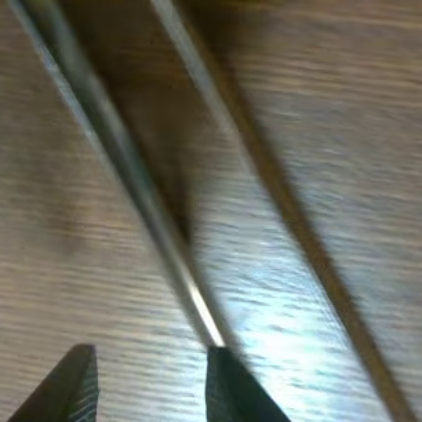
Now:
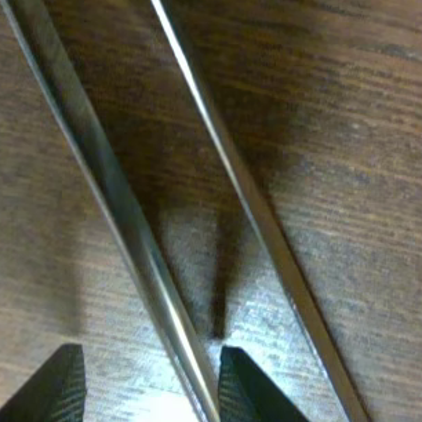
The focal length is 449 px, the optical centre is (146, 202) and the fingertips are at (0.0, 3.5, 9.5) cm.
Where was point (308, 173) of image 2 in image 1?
[273, 30]
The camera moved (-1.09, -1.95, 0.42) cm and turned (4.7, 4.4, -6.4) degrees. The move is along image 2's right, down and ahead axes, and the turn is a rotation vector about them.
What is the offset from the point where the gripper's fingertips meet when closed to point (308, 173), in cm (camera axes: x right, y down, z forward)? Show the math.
Same point in image 1: (273, 30)
Lens distortion: small
Corrected for the turn = (273, 30) rotated by (-4.7, -4.4, 6.4) degrees = (249, 86)
Shift in y = 86 − 173 = -87 px
Pixels from centre = 86 − 202 = -116 px
Depth = (focal length × move down − pixels from centre × move ahead) ÷ shift = (449 × (-1.95) − (-116) × 0.42) ÷ (-87) = (-875.55 − (-48.72)) ÷ (-87) = -826.83 ÷ (-87) = 9.5 cm
Right of the camera = (x − centre x) × depth ÷ focal length = (308 − 146) × 9.5 ÷ 449 = 3.4 cm
Down from the camera = (y − centre y) × depth ÷ focal length = (173 − 202) × 9.5 ÷ 449 = -0.6 cm
Offset = (right, down, depth) − fingertips = (3.4, -0.6, 9.5) − (0.0, 3.5, 9.5) = (3.4, -4.1, 0.0) cm
Between the fingers? no
